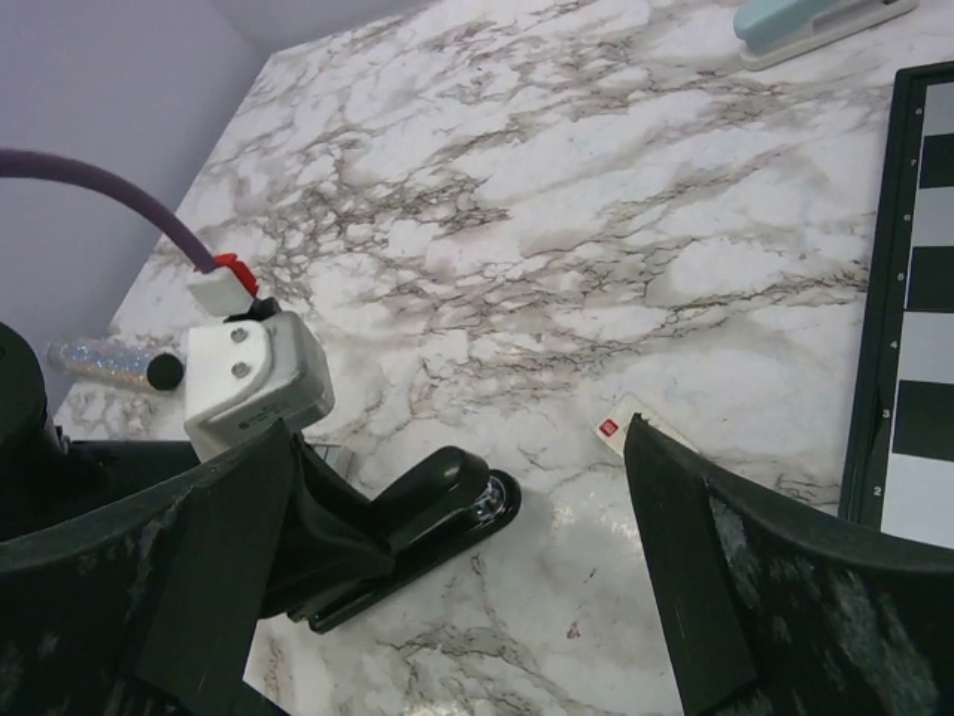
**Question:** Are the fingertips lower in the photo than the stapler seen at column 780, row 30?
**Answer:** yes

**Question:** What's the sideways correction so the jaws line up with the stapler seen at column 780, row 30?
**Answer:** right: 206 mm

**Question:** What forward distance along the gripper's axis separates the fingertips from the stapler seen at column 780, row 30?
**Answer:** 331 mm

